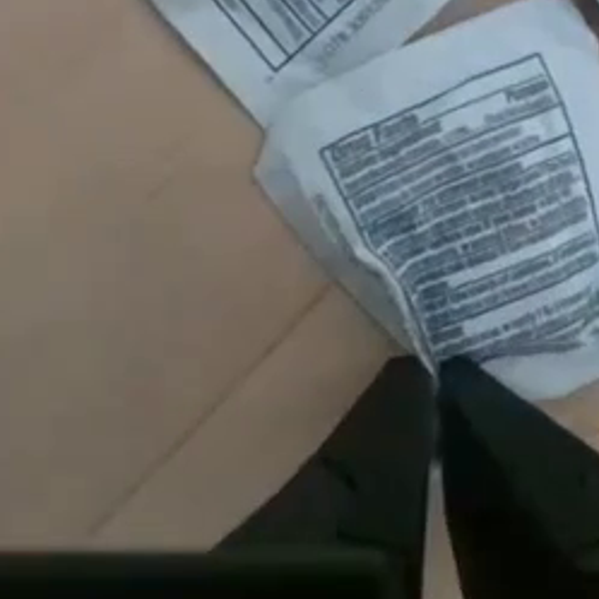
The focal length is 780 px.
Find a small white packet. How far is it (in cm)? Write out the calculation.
Position in the image: (448, 169)
Endpoints: (404, 48), (536, 397)
Size in the image = sqrt((536 - 404)^2 + (397 - 48)^2) = 373 px
Actual size: about 3.8 cm
Depth = focal length * actual size / size in the image = 780 * 3.8 / 373 = 7.9 cm
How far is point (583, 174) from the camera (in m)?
0.079
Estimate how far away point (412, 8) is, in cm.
7.7
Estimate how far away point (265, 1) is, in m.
0.074
